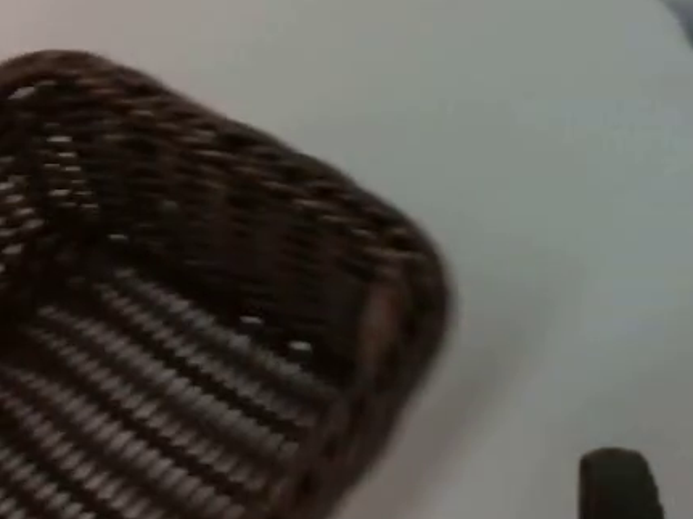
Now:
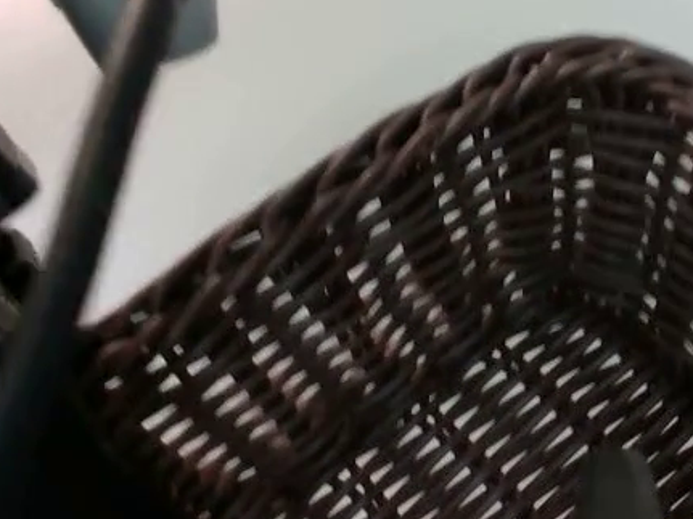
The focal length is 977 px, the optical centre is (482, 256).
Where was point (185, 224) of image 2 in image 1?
out of view
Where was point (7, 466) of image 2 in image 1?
out of view
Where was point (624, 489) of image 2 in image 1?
on the gripper
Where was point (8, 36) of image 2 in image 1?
out of view
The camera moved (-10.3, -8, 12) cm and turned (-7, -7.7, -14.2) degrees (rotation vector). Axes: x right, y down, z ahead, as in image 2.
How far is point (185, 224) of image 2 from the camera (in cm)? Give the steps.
Same point in image 1: out of view, so can't triangulate
Depth ≈ 44.2 cm
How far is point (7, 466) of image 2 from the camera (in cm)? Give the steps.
Same point in image 1: out of view, so can't triangulate
Depth ≈ 16.6 cm
